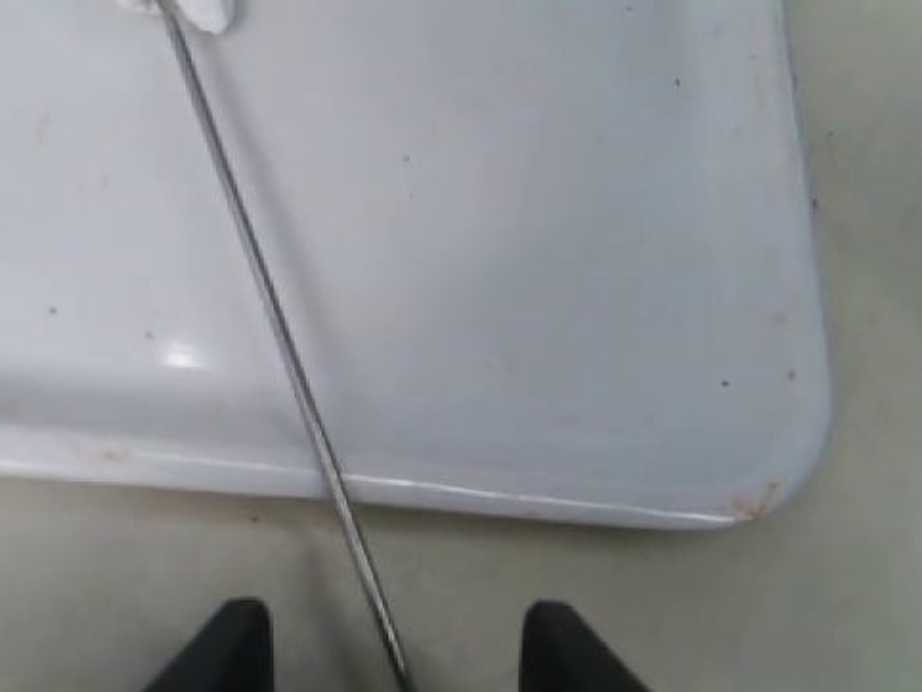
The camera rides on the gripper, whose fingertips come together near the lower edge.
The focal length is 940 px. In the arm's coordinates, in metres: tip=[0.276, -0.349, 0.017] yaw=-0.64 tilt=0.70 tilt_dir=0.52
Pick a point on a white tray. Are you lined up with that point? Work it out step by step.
White tray: at (532, 209)
Where the gripper would land if lowered vertically: (356, 668)
Gap right in the image ≈ 0.033 m
Gap up in the image ≈ 0.081 m
Image right, in the arm's axes = (cos(yaw), sin(yaw)) = (cos(-0.64), sin(-0.64)) = (0.802, -0.597)
Image up, in the arm's axes = (-sin(yaw), cos(yaw)) = (0.597, 0.802)
Move = gap right × image right + gap up × image up = 0.033 × (0.802, -0.597) + 0.081 × (0.597, 0.802) = (0.075, 0.045) m
New position = tip + move = (0.276, -0.349) + (0.075, 0.045) = (0.351, -0.304) m
Distance to move = √(0.075² + 0.045²) = 0.087 m
Lined up (within 0.02 m)? 0.087 ≥ 0.02, so no
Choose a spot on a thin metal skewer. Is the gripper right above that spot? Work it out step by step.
Thin metal skewer: at (299, 377)
Where the gripper would land if lowered vertically: (356, 668)
Gap right in the image ≈ -0.009 m
Gap up in the image ≈ 0.044 m
Image right, in the arm's axes = (cos(yaw), sin(yaw)) = (cos(-0.64), sin(-0.64)) = (0.802, -0.597)
Image up, in the arm's axes = (-sin(yaw), cos(yaw)) = (0.597, 0.802)
Move = gap right × image right + gap up × image up = -0.009 × (0.802, -0.597) + 0.044 × (0.597, 0.802) = (0.019, 0.041) m
New position = tip + move = (0.276, -0.349) + (0.019, 0.041) = (0.295, -0.308) m
Distance to move = √(0.019² + 0.041²) = 0.045 m
Lined up (within 0.02 m)? 0.045 ≥ 0.02, so no
